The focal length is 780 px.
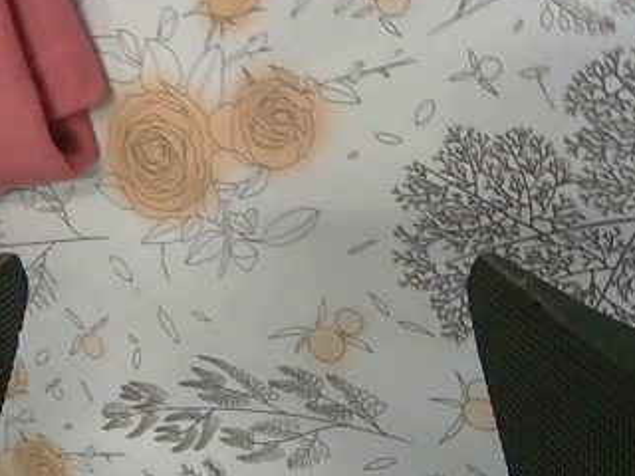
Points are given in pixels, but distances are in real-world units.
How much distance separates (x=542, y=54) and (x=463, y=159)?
33 mm

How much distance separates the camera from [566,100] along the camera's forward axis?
0.624ft

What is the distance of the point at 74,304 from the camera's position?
27.0 cm

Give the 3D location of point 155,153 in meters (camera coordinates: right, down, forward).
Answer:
(-0.051, -0.027, 0.241)

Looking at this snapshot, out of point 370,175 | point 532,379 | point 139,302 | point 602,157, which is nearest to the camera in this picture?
point 532,379

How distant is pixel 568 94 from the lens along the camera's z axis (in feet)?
0.622

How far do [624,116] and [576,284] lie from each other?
0.142 feet

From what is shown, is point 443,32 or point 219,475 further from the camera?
point 219,475

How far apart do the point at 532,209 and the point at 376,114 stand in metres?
0.047

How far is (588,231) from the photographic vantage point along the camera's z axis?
19.7 centimetres

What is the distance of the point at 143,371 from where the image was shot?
10.43 inches

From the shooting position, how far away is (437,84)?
20.1 cm

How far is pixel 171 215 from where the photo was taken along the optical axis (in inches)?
9.61

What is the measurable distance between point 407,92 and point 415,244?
0.041 meters

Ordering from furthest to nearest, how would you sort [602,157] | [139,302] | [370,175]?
[139,302], [370,175], [602,157]

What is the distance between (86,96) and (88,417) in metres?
0.118

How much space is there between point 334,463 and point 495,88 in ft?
0.401

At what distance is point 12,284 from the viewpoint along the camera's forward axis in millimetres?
138

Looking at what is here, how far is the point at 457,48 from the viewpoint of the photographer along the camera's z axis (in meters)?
0.197

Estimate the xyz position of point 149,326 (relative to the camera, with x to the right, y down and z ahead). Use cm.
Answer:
(-5.6, 2.9, 25.9)

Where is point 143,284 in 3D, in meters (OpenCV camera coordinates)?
(-0.057, 0.015, 0.256)

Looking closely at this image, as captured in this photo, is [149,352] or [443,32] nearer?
[443,32]
